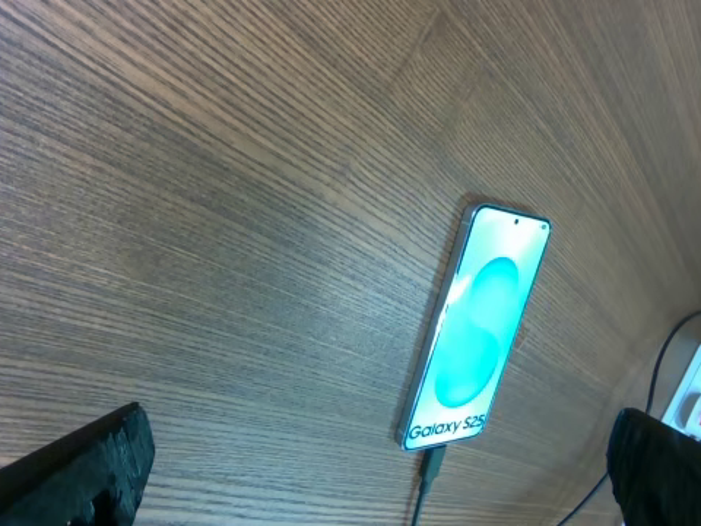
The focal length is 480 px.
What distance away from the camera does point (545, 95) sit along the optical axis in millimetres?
246

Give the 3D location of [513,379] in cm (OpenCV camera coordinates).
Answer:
(11.3, 8.0, 31.9)

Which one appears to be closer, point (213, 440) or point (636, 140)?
point (213, 440)

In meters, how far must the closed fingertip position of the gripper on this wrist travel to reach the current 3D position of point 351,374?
0.14

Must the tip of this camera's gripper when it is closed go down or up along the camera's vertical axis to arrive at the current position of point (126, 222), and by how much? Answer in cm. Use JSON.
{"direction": "up", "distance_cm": 4.7}

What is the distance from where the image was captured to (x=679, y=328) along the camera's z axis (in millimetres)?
475

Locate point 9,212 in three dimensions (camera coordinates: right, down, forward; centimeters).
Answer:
(-9.6, -1.4, 14.0)

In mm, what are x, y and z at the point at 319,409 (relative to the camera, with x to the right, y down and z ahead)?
(-15, 71, 230)

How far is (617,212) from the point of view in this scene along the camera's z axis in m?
0.33

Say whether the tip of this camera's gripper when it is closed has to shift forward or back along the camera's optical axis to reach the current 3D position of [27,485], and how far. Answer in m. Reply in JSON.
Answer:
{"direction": "back", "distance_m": 0.029}

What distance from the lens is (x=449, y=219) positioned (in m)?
0.24

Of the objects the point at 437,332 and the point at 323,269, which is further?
the point at 437,332

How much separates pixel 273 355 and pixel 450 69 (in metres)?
0.15

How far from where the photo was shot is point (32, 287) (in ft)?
0.49

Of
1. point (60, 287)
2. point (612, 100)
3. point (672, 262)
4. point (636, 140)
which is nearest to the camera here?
point (60, 287)

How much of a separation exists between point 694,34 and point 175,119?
1.153ft

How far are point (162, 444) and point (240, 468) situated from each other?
0.133 ft

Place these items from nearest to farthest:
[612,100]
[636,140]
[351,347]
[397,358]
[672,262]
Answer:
[351,347] → [397,358] → [612,100] → [636,140] → [672,262]

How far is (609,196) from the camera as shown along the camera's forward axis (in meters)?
0.31

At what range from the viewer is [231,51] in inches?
6.20

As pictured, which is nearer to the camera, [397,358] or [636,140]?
[397,358]

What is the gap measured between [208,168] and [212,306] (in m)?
0.05

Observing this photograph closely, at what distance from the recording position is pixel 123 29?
0.14 metres

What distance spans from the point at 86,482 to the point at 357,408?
17.6 centimetres

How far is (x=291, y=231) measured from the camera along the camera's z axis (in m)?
0.19

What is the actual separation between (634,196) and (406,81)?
0.23 meters

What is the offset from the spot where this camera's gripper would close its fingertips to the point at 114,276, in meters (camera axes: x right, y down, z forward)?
(-0.084, -0.029, 0.066)
